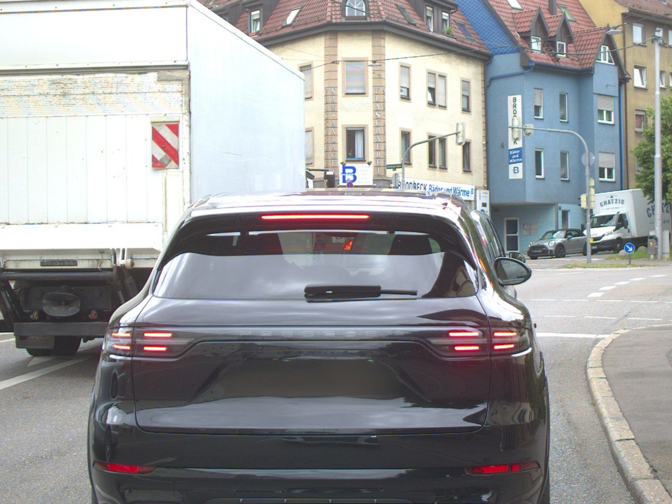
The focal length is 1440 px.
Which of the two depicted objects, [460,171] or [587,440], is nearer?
[587,440]

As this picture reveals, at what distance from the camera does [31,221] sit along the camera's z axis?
13.4 m

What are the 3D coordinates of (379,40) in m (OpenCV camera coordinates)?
(2.11, -10.06, 69.05)

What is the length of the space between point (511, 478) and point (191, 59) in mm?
8302

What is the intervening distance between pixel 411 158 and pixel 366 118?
3.20 m

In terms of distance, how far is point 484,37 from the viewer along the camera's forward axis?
77429mm

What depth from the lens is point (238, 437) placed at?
5575 mm

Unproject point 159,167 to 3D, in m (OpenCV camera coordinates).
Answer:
(-1.62, -0.77, 13.22)

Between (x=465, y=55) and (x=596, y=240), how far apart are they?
12014mm

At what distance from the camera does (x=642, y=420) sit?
10.1 m

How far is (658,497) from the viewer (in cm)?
756

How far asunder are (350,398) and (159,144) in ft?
25.1

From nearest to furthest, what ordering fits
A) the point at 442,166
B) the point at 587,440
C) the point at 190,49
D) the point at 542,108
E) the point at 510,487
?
the point at 510,487 → the point at 587,440 → the point at 190,49 → the point at 442,166 → the point at 542,108

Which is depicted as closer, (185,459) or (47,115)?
(185,459)

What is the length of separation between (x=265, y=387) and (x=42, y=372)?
8.90 meters

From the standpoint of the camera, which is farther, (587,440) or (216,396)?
(587,440)

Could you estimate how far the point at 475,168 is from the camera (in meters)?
76.1

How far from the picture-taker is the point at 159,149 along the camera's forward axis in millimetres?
12827

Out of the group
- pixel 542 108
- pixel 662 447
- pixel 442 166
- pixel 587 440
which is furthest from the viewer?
pixel 542 108

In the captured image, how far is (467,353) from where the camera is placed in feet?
18.4

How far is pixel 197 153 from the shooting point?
1314cm

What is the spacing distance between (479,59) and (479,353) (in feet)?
238

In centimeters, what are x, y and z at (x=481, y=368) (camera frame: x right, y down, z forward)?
(56, 45, 558)
